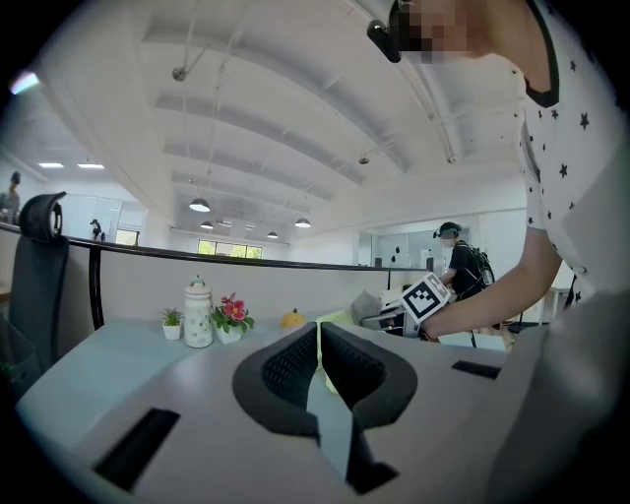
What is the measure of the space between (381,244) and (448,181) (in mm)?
3255

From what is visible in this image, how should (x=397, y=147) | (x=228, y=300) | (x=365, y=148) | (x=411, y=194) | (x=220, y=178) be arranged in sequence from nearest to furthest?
(x=228, y=300) < (x=397, y=147) < (x=365, y=148) < (x=411, y=194) < (x=220, y=178)

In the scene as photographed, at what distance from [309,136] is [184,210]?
17.678 feet

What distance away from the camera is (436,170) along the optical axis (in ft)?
8.782

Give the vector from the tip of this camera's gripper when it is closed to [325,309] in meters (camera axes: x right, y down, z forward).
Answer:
(0.043, 0.285, 0.698)

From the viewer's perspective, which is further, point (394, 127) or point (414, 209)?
point (414, 209)

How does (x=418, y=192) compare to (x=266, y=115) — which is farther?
(x=418, y=192)

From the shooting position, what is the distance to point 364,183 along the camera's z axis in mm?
4237

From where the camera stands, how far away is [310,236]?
5981 mm

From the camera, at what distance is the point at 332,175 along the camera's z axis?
13.536 feet

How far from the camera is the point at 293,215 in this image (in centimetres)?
612.8

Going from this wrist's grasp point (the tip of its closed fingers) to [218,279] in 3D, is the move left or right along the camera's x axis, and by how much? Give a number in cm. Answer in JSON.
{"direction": "left", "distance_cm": 38.1}

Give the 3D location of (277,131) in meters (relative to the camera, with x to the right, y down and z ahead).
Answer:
(-0.829, -2.513, 2.605)

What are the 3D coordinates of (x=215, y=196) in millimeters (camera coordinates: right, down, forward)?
(-3720, -1977, 4689)

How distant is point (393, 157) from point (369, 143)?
2.173ft

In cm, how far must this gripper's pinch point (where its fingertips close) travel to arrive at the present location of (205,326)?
41.2

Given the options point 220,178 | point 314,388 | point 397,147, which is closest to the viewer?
point 314,388

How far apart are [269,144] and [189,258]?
3.541m

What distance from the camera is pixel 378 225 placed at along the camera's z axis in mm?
3981

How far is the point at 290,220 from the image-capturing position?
6276 millimetres

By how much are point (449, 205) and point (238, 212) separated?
22.903 feet

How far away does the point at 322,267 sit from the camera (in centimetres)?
81.0

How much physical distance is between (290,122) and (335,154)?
4.327ft

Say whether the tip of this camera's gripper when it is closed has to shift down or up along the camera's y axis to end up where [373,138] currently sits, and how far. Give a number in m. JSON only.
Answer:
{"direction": "up", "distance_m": 2.226}

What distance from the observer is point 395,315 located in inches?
10.72

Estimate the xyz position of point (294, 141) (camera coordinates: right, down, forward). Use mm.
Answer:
(-483, -2449, 2894)

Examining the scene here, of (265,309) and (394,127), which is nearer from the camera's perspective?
(265,309)
